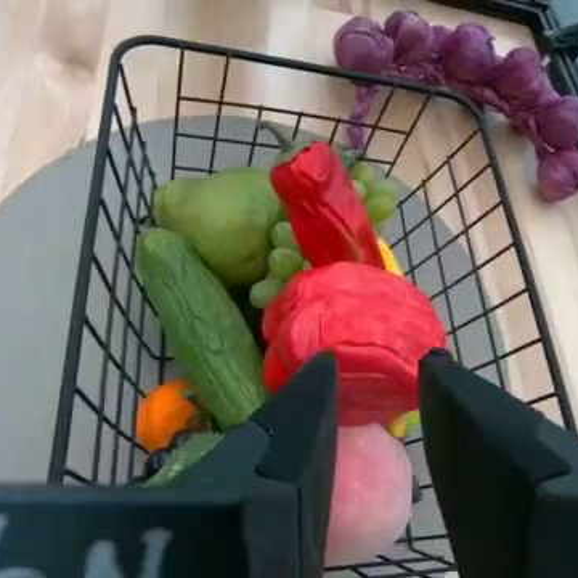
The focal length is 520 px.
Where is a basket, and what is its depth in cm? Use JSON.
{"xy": [203, 85], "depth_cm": 43.5}
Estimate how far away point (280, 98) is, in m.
0.454
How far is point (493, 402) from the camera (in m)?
0.080
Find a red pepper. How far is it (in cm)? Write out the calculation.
Pixel: (326, 214)
Endpoints: (293, 228), (361, 199)
Size in the image = sqrt((361 - 293)**2 + (228 - 199)**2) = 74 px
True size ~ 3.9 cm
Distance = focal length * true size / size in the image = 520 * 3.9 / 74 = 27.4 cm
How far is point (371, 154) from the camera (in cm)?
45.8
